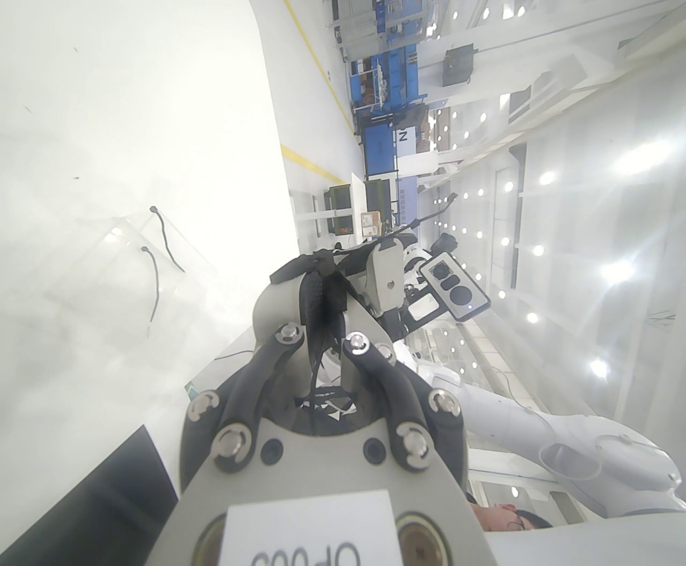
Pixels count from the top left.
Next: the point at 238,409 or the point at 543,241, which is closer to the camera? Answer in a sentence.
Answer: Of the point at 238,409 and the point at 543,241, the lower depth value goes to the point at 238,409.
Tell me the distance from the viewpoint to the point at 71,246. Answer in a sentence.
Answer: The camera's distance to the point at 71,246 comes out to 0.6 feet.
Which one is closer up, the point at 505,188 or the point at 313,160? Answer in a sentence.
Answer: Between the point at 313,160 and the point at 505,188, the nearer to the camera turns out to be the point at 313,160.
Depth reading at the point at 348,157? Answer in a sentence.
Answer: From the viewpoint of this photo, the point at 348,157 is 15.2 feet away.
